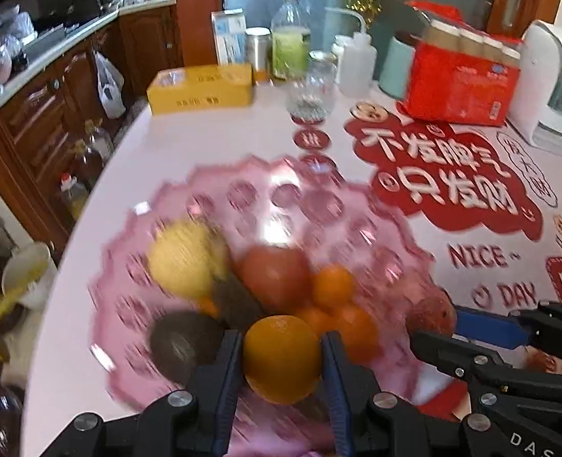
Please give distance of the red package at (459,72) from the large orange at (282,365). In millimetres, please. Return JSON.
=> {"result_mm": 577}
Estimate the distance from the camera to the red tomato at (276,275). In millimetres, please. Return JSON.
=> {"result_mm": 242}
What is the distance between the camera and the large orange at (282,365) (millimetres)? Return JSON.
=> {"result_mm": 101}
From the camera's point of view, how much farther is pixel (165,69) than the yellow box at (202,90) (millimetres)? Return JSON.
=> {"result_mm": 1329}
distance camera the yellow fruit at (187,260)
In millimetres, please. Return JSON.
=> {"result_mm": 220}
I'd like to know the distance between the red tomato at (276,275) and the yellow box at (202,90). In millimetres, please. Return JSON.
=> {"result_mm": 394}
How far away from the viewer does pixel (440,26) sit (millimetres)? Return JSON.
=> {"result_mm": 402}
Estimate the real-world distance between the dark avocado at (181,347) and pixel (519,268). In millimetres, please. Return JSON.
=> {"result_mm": 405}
